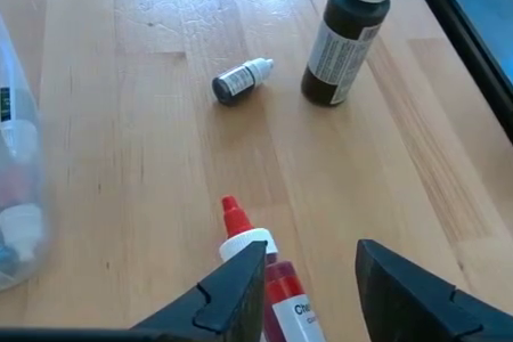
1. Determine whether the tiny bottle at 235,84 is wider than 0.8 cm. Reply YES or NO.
YES
